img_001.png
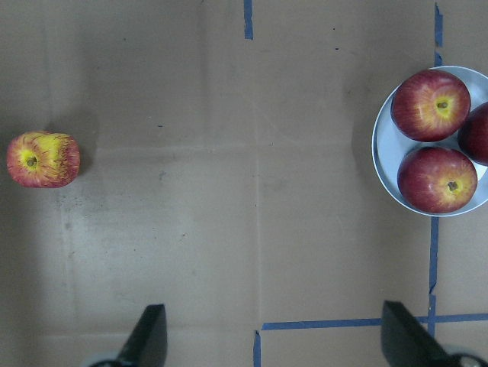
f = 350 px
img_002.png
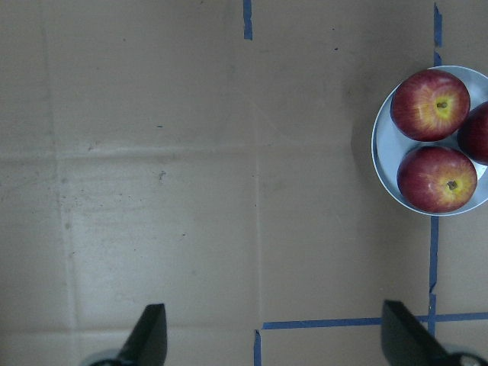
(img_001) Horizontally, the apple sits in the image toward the left.
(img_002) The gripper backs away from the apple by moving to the left.
